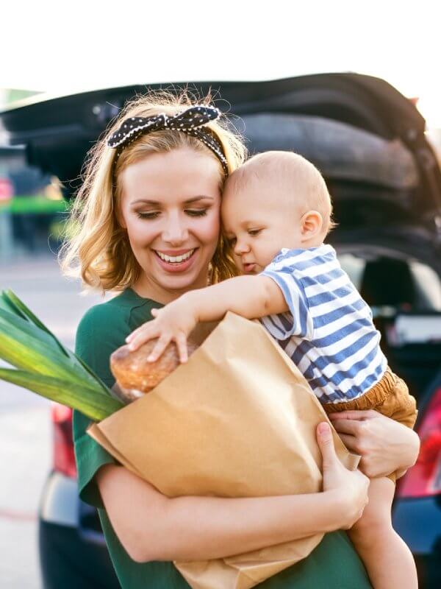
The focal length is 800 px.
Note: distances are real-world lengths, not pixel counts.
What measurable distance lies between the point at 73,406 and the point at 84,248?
601 millimetres

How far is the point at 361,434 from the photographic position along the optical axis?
4.88 feet

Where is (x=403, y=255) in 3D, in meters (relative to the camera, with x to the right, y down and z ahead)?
(0.82, -0.17, 3.57)

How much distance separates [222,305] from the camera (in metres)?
1.30

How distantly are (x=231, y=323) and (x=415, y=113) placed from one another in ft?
4.77

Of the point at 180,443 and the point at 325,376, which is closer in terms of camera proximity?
the point at 180,443

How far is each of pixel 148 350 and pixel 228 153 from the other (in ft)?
2.25

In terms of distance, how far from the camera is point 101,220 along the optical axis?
1.71 meters

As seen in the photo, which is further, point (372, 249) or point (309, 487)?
point (372, 249)

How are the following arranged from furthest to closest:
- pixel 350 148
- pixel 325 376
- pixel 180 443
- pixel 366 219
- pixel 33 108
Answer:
pixel 366 219
pixel 350 148
pixel 33 108
pixel 325 376
pixel 180 443

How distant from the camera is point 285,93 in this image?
2.36 m

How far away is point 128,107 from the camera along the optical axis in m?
2.18

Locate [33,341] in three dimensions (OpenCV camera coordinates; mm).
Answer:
(-299, 74, 1270)

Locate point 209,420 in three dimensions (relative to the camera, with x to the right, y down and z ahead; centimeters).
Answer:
(-2, 19, 121)

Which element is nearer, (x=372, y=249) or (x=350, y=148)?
(x=350, y=148)

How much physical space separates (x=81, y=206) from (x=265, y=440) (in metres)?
1.20

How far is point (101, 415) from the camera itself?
1.24 metres

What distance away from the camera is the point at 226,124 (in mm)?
2105

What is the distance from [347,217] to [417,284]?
1.50 metres

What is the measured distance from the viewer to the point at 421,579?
8.04 ft

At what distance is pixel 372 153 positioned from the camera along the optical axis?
9.04 feet

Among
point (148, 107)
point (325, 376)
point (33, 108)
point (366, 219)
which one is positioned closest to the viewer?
point (325, 376)

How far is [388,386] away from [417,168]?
1.41 meters
